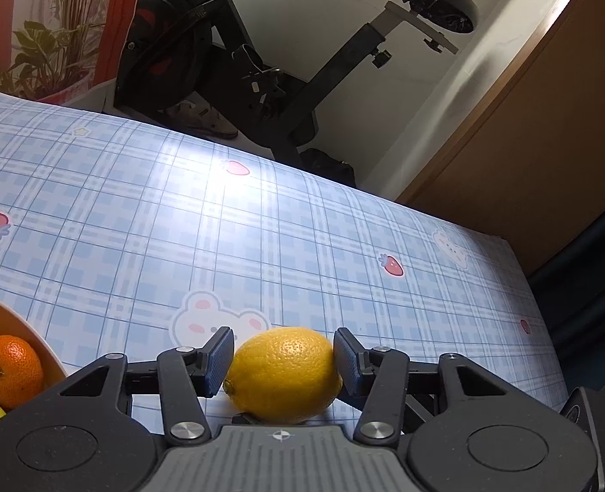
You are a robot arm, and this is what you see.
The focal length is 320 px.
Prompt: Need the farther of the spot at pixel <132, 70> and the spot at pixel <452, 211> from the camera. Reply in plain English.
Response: Comparing the spot at pixel <132, 70> with the spot at pixel <452, 211>, the object at greater depth is the spot at pixel <132, 70>.

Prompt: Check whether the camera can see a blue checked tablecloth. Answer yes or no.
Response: Yes.

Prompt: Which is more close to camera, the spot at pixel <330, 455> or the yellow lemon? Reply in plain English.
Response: The nearer to the camera, of the spot at pixel <330, 455> and the yellow lemon, is the spot at pixel <330, 455>.

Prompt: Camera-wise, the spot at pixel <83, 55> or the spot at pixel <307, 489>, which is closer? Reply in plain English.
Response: Between the spot at pixel <83, 55> and the spot at pixel <307, 489>, the lens is nearest to the spot at pixel <307, 489>.

